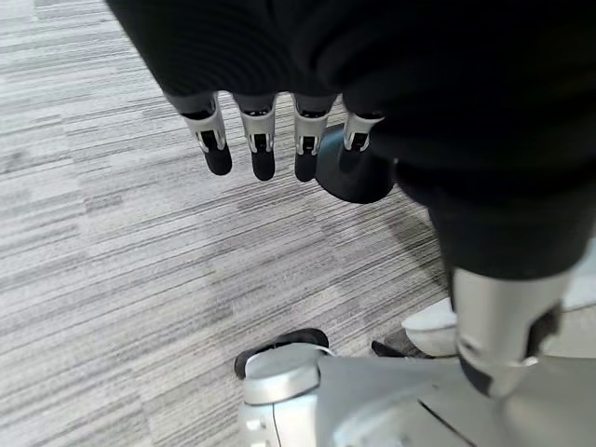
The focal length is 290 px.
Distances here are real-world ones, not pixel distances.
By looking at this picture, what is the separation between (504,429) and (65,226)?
2.446ft

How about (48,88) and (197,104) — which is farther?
(48,88)

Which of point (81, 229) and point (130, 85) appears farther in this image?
point (130, 85)

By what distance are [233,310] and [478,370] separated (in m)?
0.559

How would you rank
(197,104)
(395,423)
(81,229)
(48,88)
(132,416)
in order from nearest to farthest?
1. (197,104)
2. (395,423)
3. (132,416)
4. (81,229)
5. (48,88)

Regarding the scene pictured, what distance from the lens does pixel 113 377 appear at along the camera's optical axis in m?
0.515

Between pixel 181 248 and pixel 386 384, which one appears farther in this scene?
pixel 181 248

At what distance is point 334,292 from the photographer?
2.164 ft

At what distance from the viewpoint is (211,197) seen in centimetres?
68.0

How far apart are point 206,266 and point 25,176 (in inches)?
16.60

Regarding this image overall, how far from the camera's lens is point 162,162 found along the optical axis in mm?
686

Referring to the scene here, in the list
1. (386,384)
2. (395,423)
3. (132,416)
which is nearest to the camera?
(395,423)

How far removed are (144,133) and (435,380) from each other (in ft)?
2.541

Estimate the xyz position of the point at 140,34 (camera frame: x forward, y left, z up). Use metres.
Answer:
(0.061, 0.034, 0.043)

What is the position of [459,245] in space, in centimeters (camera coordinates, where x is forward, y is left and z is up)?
(6.2, -3.3, -0.1)

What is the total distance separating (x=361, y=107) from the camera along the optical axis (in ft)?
0.198

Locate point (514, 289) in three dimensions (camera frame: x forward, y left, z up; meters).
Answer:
(0.063, -0.046, -0.011)

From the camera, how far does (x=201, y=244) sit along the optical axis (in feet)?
2.082

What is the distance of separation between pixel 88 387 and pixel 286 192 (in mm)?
550

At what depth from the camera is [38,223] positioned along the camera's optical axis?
1.903 ft

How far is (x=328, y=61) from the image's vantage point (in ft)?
0.178

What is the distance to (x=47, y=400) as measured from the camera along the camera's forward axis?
0.484 m

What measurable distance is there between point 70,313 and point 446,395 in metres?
0.627
